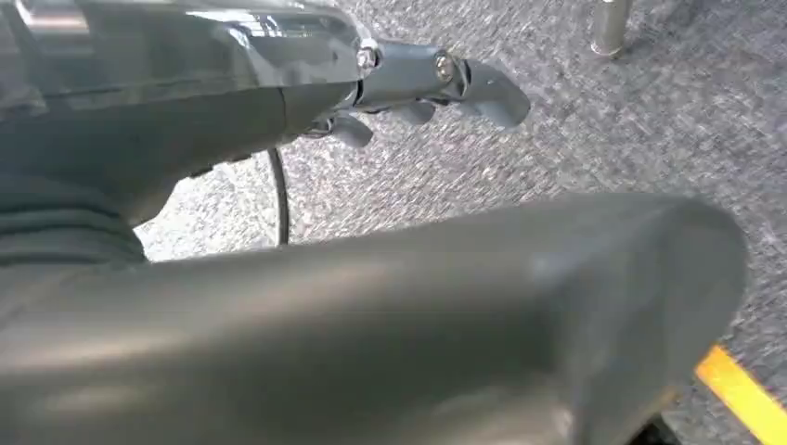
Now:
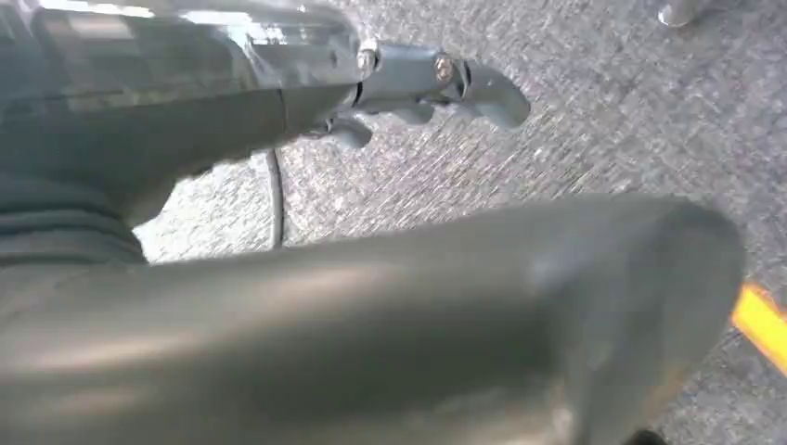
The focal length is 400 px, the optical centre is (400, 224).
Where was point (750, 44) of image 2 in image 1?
[677, 72]
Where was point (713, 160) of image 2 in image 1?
[643, 180]
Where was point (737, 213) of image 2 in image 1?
hidden
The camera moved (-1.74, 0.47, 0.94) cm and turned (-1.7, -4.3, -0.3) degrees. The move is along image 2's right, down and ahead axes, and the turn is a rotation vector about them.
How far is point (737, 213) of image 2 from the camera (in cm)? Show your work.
In image 1: hidden, so can't triangulate
Estimated depth ≈ 37.9 cm
